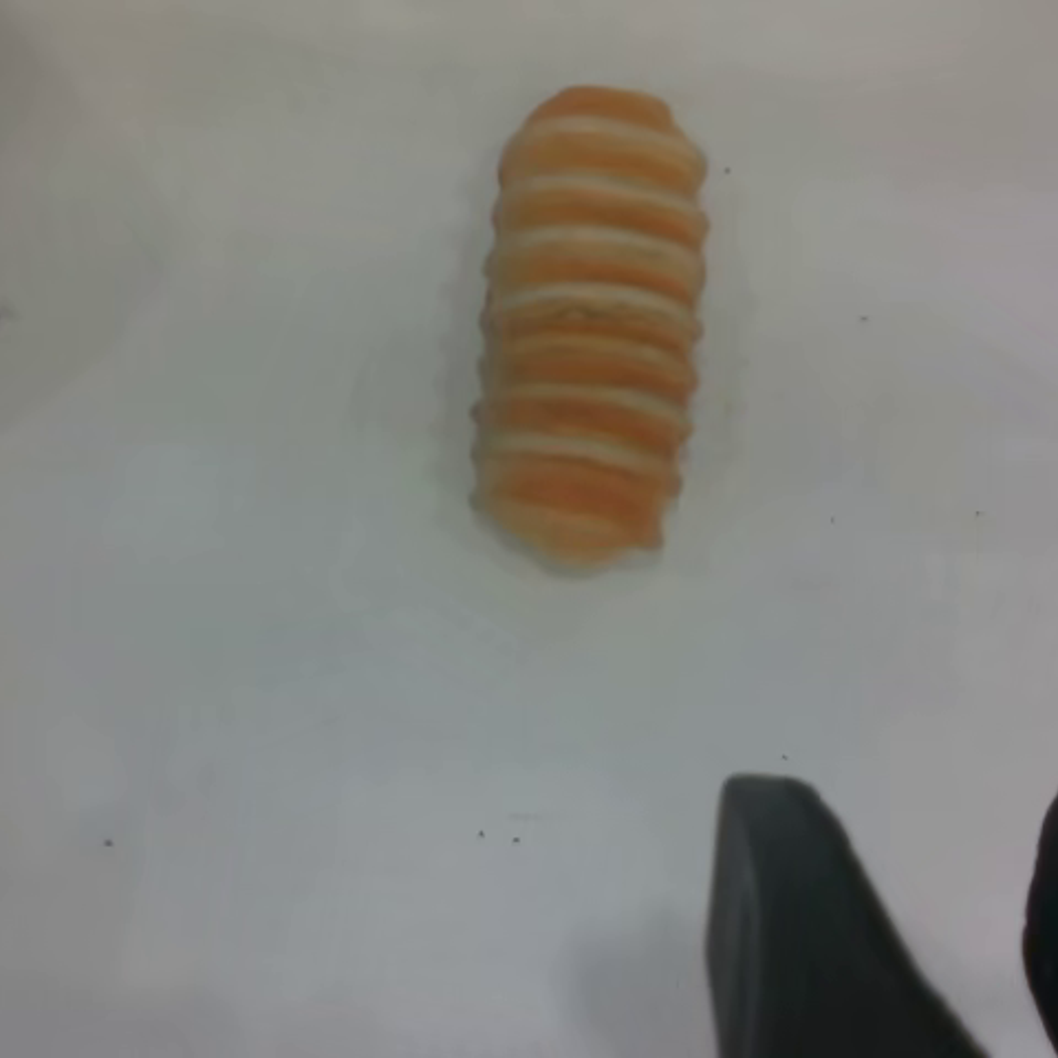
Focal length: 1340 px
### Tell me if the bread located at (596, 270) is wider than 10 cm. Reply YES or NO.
NO

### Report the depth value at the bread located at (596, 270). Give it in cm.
37.6 cm

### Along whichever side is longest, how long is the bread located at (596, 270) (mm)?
145 mm

